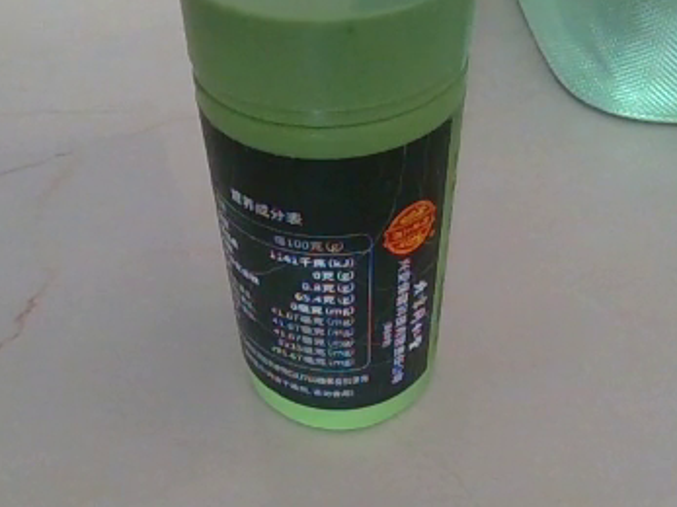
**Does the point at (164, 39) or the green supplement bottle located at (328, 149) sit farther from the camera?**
the point at (164, 39)

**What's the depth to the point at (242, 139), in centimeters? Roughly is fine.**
13cm

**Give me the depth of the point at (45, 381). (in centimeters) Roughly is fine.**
20cm

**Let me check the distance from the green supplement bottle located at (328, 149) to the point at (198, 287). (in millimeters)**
105mm

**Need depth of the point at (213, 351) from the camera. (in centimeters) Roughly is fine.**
20cm

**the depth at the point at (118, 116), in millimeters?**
283mm

